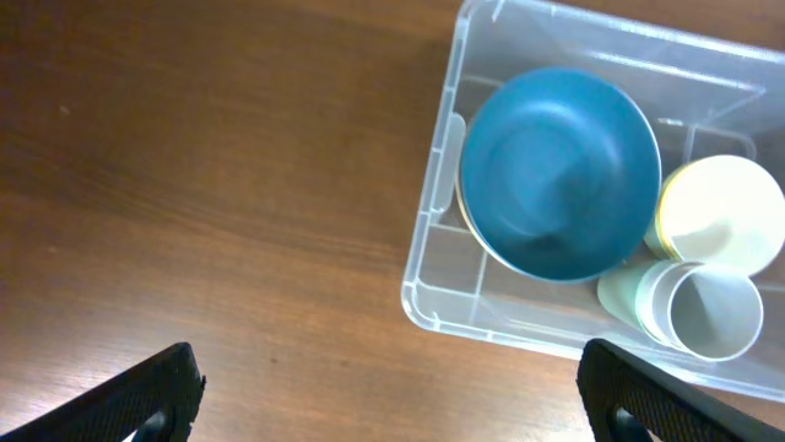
If the hand keeps moving straight where it points, how far until the fingertips are level with the cup at (691, 302)? Tell me briefly. -> 229 millimeters more.
Determine the axial distance between the fingertips and the container at (702, 81). Tell me briefly. -> Roughly 315 millimeters.
left/right + up/down from the gripper's centerline to the container at (702, 81)
Tell me briefly. -> The offset is 285 millimeters right and 28 millimeters up.
Camera distance of the blue bowl at (559, 176)? Tell me briefly. -> It's roughly 427 millimeters from the lens.
